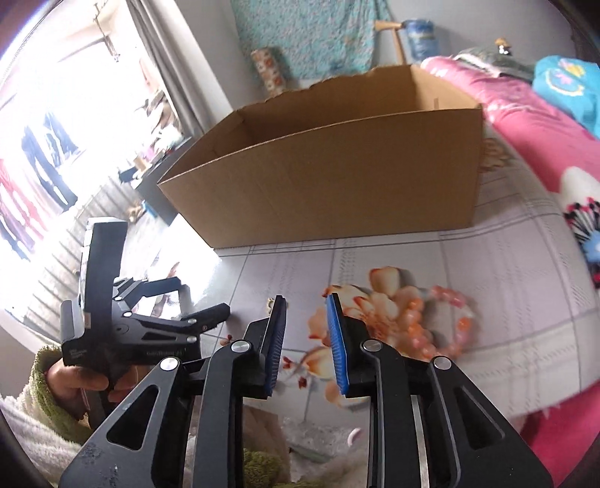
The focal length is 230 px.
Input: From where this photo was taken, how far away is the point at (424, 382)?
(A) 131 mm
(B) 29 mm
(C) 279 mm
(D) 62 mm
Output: D
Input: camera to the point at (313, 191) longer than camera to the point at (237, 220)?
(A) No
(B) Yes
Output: A
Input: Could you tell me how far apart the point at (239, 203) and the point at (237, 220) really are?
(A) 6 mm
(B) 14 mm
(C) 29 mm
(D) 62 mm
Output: C
